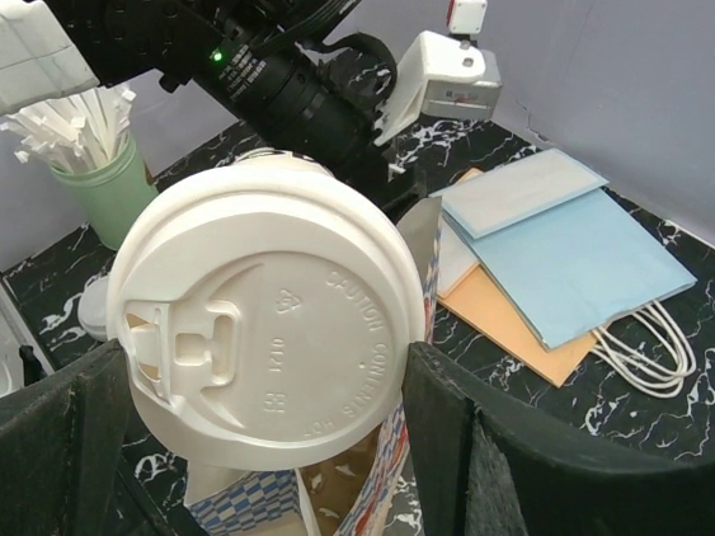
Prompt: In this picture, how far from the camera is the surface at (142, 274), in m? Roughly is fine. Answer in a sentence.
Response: The distance from the camera to the surface at (142, 274) is 0.13 m.

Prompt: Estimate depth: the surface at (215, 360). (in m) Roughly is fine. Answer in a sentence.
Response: The camera is separated from the surface at (215, 360) by 0.14 m.

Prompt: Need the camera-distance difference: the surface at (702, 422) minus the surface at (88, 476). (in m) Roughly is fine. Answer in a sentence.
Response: How much farther the surface at (702, 422) is than the surface at (88, 476) from the camera: 0.51 m.

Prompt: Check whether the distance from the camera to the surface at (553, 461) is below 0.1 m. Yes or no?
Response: yes

